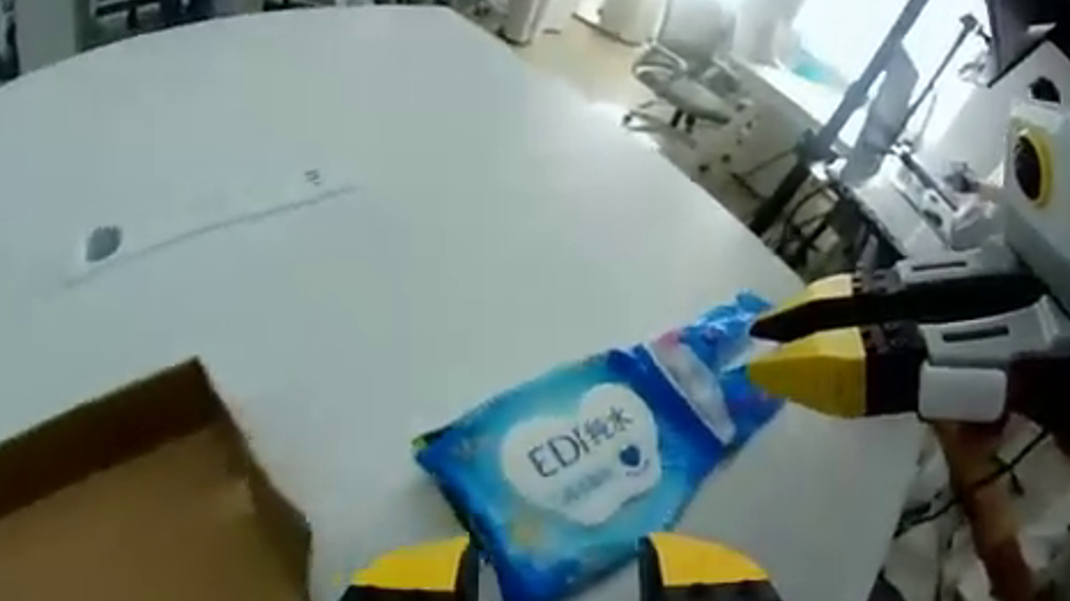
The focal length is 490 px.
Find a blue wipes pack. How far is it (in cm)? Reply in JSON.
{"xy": [581, 461], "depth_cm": 27.0}
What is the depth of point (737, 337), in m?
0.370
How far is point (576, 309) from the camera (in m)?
0.405
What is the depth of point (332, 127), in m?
0.460
